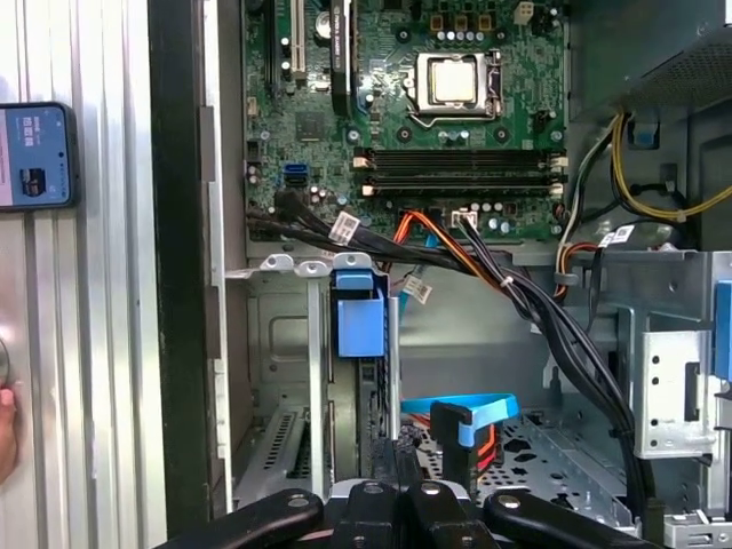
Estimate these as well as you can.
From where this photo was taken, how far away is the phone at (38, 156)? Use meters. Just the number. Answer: 0.338
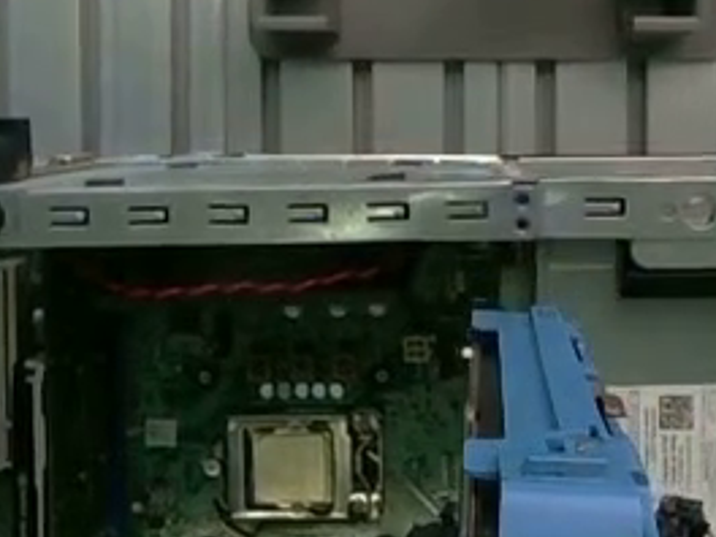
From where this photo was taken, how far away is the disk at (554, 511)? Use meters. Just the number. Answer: 0.127
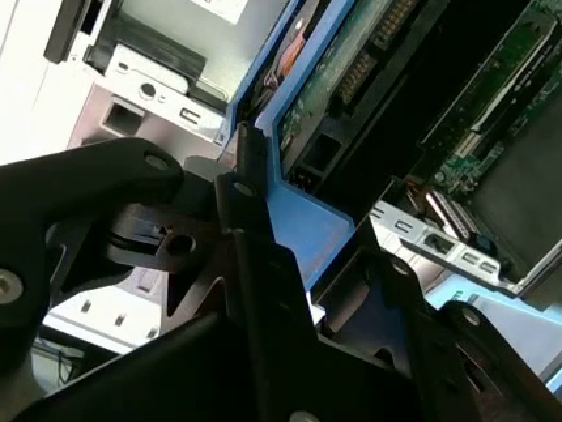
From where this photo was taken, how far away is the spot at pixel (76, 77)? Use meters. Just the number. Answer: 0.441
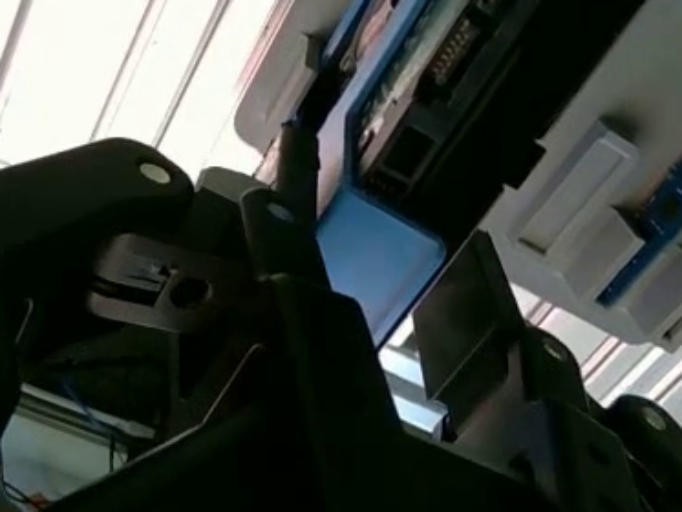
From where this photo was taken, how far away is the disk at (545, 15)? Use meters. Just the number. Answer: 0.108
